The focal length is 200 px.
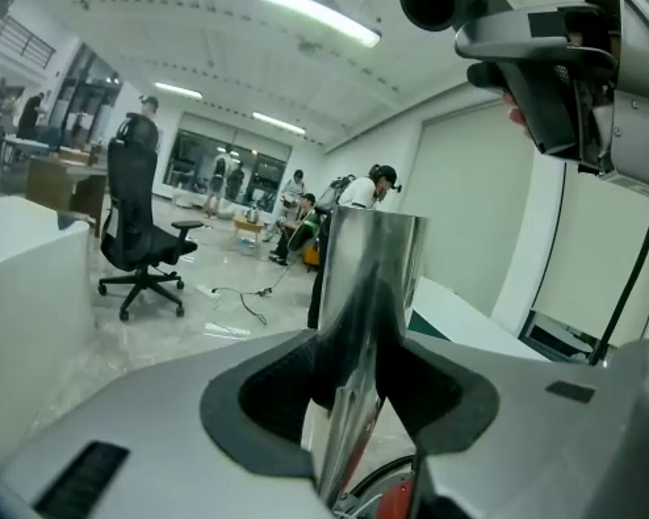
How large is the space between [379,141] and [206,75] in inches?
148.03

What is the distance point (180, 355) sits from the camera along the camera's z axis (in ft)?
3.05

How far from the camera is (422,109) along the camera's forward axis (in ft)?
6.54

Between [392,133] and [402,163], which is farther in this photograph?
[392,133]

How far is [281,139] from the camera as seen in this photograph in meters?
4.08

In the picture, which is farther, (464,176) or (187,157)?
(187,157)

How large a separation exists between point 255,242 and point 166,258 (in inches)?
90.83

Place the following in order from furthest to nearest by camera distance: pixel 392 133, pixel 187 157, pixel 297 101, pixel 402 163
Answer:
pixel 187 157 → pixel 297 101 → pixel 392 133 → pixel 402 163

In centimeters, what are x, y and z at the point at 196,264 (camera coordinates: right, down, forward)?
(-136.9, 8.4, 198.3)

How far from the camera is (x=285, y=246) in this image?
301.0cm

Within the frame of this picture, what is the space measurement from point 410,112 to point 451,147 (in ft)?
3.37

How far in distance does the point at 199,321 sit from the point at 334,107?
3.97m

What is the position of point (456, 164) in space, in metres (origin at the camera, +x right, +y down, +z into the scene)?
(1.390, -0.981, 1.670)

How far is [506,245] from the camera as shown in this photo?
3.872 feet

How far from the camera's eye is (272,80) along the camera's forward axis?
266.2cm

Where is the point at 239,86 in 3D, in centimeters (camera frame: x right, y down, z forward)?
(-181.9, -337.9, 298.0)

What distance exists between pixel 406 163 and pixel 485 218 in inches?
52.60

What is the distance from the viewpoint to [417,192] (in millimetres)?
2181

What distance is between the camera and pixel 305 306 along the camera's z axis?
75.59 inches

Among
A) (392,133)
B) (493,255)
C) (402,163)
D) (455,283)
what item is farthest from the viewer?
(392,133)

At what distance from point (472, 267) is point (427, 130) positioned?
1928mm

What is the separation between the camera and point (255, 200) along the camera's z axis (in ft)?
14.63

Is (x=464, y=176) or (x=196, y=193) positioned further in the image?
(x=196, y=193)
